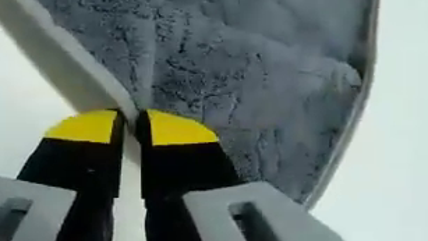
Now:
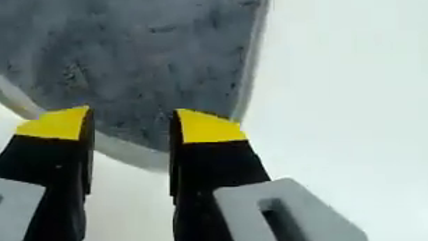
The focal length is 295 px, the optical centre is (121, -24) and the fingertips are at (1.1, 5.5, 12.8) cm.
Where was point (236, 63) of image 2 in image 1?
[324, 146]
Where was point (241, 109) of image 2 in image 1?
[316, 195]
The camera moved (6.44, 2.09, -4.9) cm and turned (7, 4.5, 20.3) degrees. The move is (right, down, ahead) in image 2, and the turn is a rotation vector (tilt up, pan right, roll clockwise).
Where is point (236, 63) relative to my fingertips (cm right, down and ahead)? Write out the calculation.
In image 1: (324, 146)
Lens distortion: too large to triangulate
Estimated depth ≈ 17.3 cm
Right of the camera ≈ 7.3 cm
Down from the camera ≈ 5.6 cm
From the fingertips = (right, down, depth) − fingertips = (7.3, 5.6, 17.3) − (1.1, 5.5, 12.8) = (6.2, 0.1, 4.5) cm
Between the fingers? no
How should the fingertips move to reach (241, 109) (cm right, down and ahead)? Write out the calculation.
In image 1: (316, 195)
Lens distortion: too large to triangulate
Estimated depth ≈ 15.1 cm
Right of the camera ≈ 7.1 cm
Down from the camera ≈ 7.8 cm
From the fingertips = (right, down, depth) − fingertips = (7.1, 7.8, 15.1) − (1.1, 5.5, 12.8) = (6.0, 2.3, 2.3) cm
Between the fingers? no
